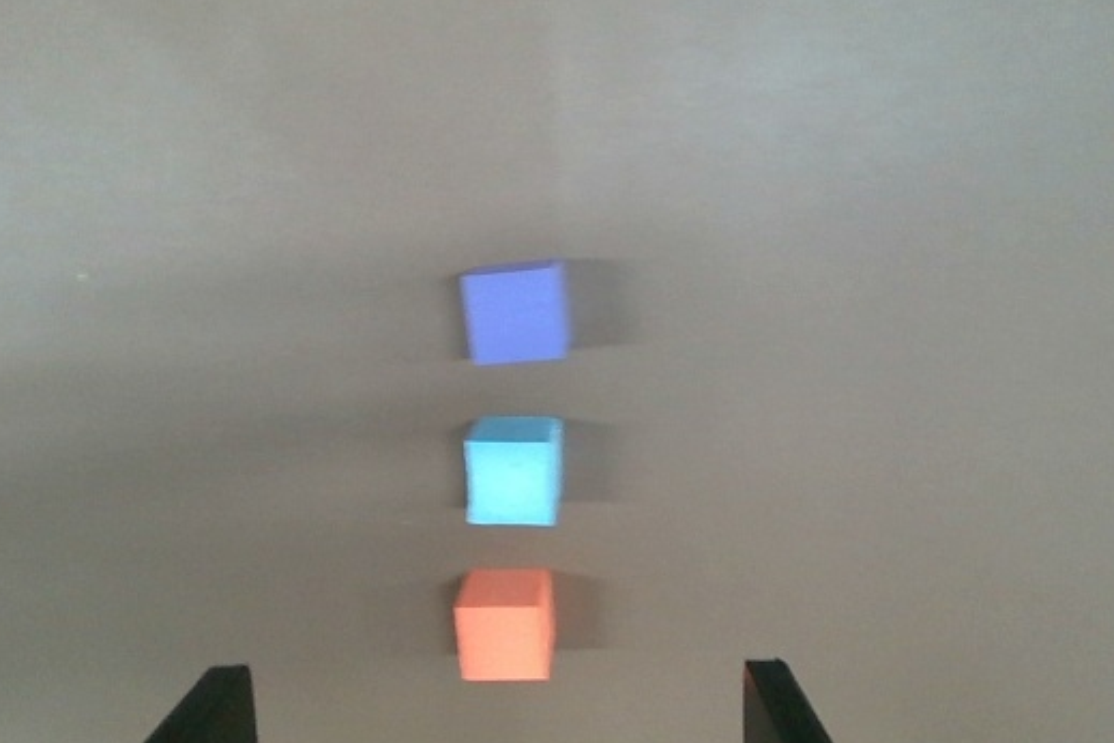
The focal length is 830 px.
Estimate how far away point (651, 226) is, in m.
0.582
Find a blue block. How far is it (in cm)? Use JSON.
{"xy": [514, 454], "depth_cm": 57.0}
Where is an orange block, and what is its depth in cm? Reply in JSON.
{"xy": [503, 610], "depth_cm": 60.7}
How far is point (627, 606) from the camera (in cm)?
66.0
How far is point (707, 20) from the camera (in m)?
0.544
